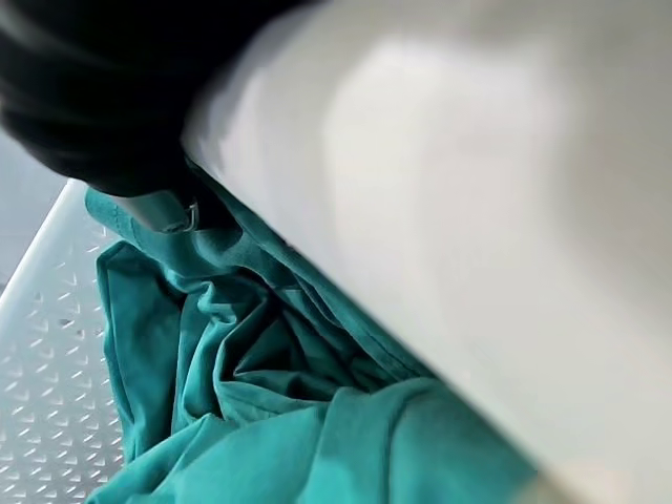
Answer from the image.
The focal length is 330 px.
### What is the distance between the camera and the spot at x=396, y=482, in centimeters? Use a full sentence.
From the viewpoint of this photo, the spot at x=396, y=482 is 6.2 centimeters away.

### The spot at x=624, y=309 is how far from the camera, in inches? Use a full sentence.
In this image, the depth of the spot at x=624, y=309 is roughly 1.4 inches.

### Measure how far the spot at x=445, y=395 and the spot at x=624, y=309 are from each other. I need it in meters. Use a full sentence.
Going straight from the spot at x=445, y=395 to the spot at x=624, y=309 covers 0.033 meters.

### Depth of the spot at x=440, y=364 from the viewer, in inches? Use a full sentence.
The spot at x=440, y=364 has a depth from the camera of 2.2 inches.

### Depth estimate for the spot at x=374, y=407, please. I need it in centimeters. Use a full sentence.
The distance between the lens and the spot at x=374, y=407 is 6.9 centimeters.

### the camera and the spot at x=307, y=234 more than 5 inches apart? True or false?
False

